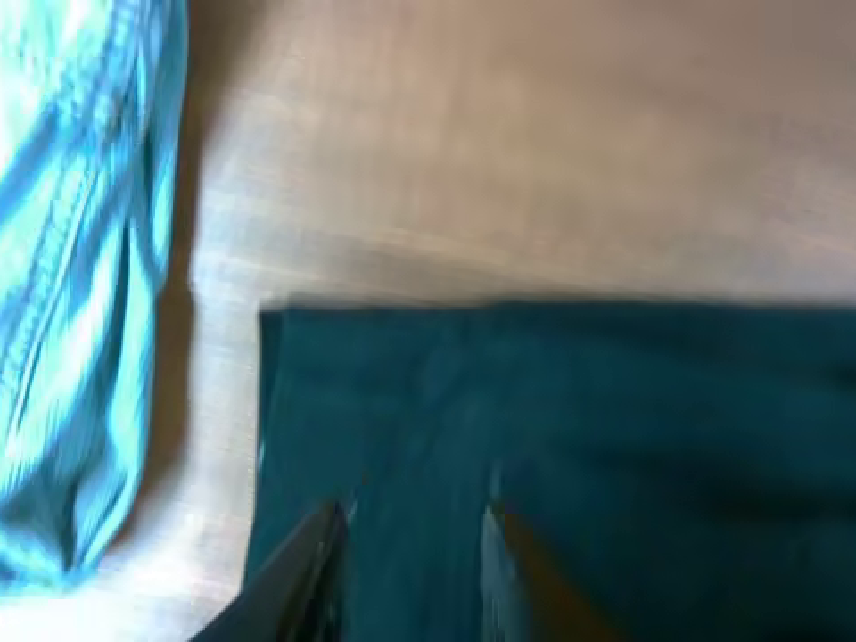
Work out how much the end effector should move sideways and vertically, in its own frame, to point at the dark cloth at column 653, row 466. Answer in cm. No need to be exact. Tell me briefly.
The gripper should go 10 centimetres right and 9 centimetres down.
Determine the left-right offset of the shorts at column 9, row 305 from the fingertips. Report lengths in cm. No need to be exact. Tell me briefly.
About 13 centimetres left.
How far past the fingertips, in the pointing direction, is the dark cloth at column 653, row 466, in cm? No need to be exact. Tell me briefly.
Close to 12 centimetres.
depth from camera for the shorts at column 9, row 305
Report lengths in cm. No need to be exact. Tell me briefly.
That's 19 centimetres.
